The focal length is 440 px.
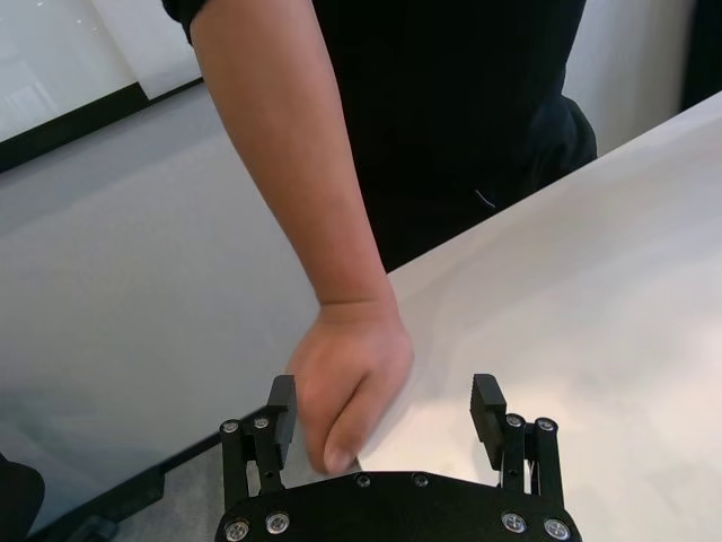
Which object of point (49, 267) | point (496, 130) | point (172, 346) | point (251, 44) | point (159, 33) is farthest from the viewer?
point (172, 346)

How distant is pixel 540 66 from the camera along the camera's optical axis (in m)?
0.41

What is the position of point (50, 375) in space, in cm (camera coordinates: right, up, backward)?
(-85.4, -27.9, -122.4)

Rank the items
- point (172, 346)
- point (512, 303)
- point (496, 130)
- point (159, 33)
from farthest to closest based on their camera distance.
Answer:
point (172, 346)
point (159, 33)
point (496, 130)
point (512, 303)

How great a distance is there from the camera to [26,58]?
3.025 feet

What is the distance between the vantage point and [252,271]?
1288 mm

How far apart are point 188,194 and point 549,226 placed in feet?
3.24

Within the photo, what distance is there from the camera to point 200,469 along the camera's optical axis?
142.1cm

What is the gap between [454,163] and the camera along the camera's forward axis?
474mm

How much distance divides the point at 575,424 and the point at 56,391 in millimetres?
1434

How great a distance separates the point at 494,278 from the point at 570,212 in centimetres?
10.8

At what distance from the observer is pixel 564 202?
0.40 m

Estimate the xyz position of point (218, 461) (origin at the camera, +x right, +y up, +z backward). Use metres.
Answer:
(-0.444, -0.599, -1.422)

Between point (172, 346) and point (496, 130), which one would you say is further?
point (172, 346)

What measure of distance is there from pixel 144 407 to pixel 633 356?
142.8 cm

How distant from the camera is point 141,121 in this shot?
1038 millimetres

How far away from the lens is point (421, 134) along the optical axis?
0.45 metres

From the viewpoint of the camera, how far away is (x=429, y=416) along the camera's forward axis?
0.850 feet

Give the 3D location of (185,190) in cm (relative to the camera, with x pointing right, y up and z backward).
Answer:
(-43.8, 22.0, -113.5)

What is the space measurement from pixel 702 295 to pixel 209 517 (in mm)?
1359

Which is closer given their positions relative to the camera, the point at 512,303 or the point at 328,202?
the point at 328,202

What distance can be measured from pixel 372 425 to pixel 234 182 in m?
1.02

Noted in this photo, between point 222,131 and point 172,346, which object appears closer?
point 222,131
